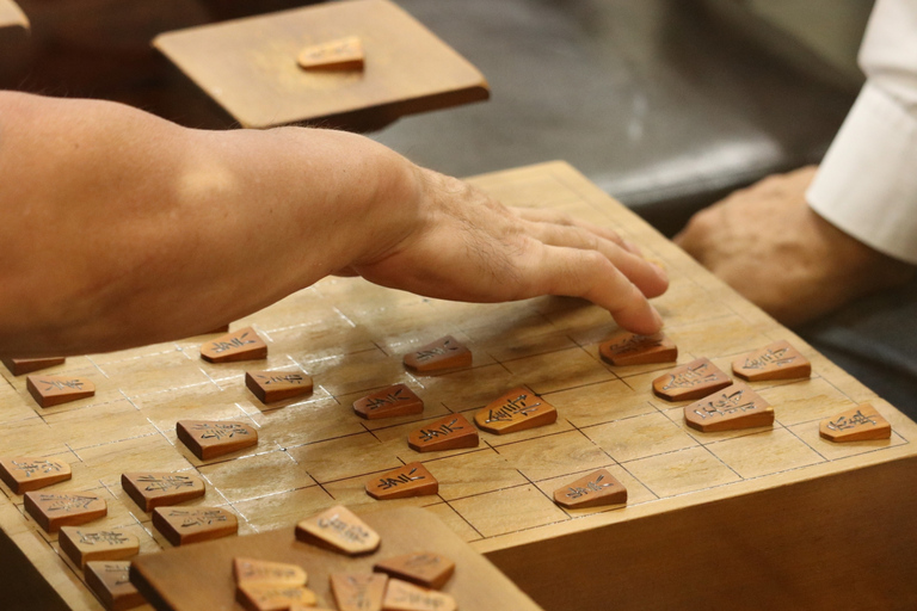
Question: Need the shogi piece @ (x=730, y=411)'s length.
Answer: About 2.8 cm.

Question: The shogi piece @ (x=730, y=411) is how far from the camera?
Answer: I'd say 56.4 cm.

